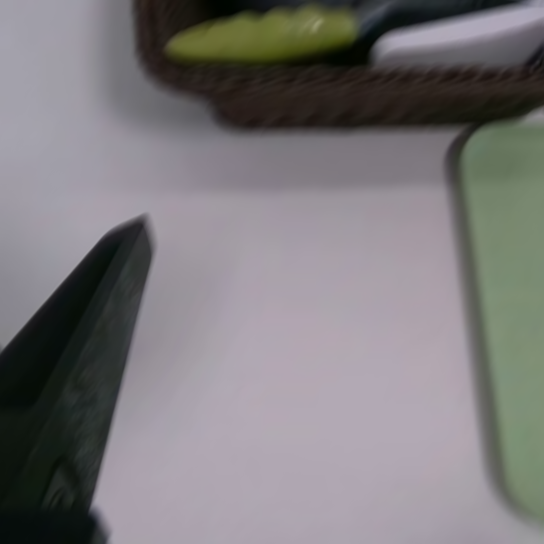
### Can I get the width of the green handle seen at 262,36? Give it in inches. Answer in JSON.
{"estimate_in": 1.1}

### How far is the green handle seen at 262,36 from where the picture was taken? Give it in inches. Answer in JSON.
{"estimate_in": 12.5}

